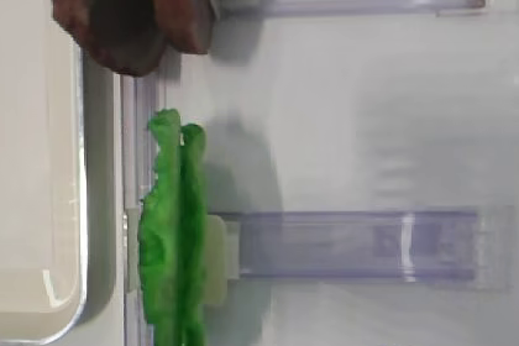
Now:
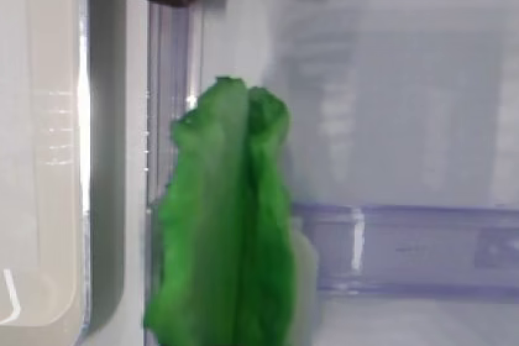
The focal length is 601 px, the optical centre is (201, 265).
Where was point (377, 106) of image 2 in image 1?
[289, 140]
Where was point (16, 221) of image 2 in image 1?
[37, 234]
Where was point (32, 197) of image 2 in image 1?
[49, 215]
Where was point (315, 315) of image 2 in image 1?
[258, 298]
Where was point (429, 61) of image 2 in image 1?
[323, 107]
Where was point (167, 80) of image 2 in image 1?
[142, 129]
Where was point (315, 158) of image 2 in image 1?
[249, 179]
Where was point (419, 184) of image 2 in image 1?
[325, 195]
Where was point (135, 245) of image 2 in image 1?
[122, 248]
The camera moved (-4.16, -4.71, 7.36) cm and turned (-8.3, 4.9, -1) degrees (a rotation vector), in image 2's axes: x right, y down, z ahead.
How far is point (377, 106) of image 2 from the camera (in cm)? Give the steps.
Match in image 1: (289, 140)
Lens distortion: small
With the camera's turn undone = (289, 140) rotated by (8.3, -4.9, 1) degrees = (243, 48)
Parallax in x = 243 - 377 = -134 px
Pixels from centre = 243 - 201 = 42 px
Depth = (focal length * move right - pixels from centre * move ahead) / parallax = (601 * (-4.16) - 42 * 7.36) / (-134) = (-2500.16 - 309.12) / (-134) = -2809.28 / (-134) = 21.0 cm
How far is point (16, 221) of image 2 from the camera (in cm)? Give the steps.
Match in image 1: (37, 234)
Lens distortion: small
With the camera's turn undone = (37, 234) rotated by (8.3, -4.9, 1) degrees = (-22, 140)
Parallax in y = 140 - 221 = -81 px
Pixels from centre = 140 - 265 = -125 px
Depth = (focal length * move down - pixels from centre * move ahead) / parallax = (601 * (-4.71) - (-125) * 7.36) / (-81) = (-2830.71 - (-920)) / (-81) = -1910.71 / (-81) = 23.6 cm
